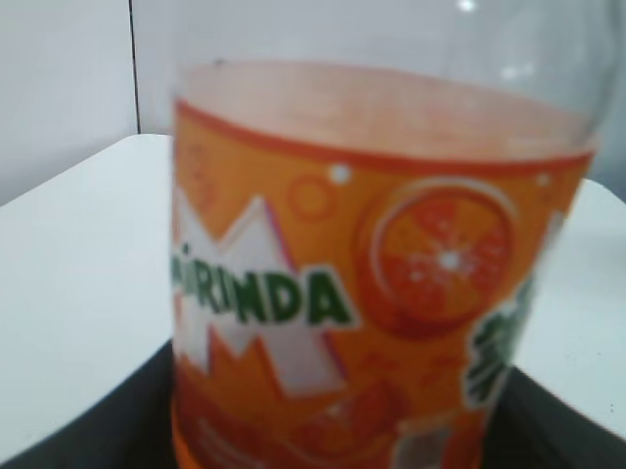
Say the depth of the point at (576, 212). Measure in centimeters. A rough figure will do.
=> 48
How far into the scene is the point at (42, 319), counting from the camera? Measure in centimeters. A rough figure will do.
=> 26
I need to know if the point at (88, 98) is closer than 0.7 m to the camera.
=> yes
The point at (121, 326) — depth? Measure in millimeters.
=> 265
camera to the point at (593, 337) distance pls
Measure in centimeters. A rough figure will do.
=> 30
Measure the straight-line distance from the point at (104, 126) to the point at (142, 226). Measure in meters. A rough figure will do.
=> 0.24
